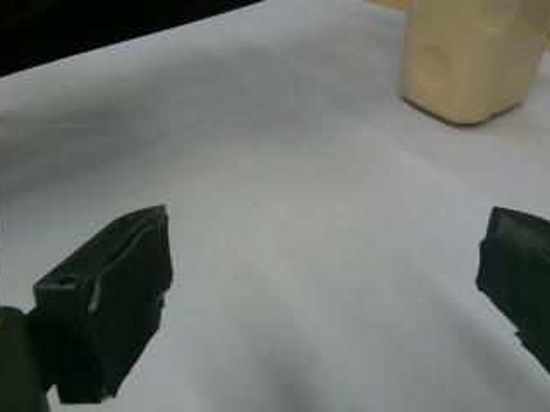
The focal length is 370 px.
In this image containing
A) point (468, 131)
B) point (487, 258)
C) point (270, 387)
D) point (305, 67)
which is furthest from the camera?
point (305, 67)

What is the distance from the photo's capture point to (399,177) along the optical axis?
25.3cm

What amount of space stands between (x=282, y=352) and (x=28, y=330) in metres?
0.130

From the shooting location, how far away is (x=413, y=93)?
0.300 meters

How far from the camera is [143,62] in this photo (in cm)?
45.9

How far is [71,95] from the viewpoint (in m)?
0.418

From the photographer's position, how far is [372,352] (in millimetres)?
169

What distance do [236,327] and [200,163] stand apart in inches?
5.73

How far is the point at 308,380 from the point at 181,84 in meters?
0.334

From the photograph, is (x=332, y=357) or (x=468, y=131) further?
(x=468, y=131)

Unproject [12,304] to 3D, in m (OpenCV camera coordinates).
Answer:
(-0.150, 0.057, 0.217)

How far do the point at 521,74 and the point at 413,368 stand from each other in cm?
23.1

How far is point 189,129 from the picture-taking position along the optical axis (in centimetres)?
33.3

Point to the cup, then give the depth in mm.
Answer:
(471, 59), 243 mm

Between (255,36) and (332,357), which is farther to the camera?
(255,36)

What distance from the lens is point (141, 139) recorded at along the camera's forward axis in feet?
1.081

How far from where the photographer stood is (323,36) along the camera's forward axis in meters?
0.454

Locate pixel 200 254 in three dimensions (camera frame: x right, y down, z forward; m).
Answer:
(-0.044, 0.029, 0.225)
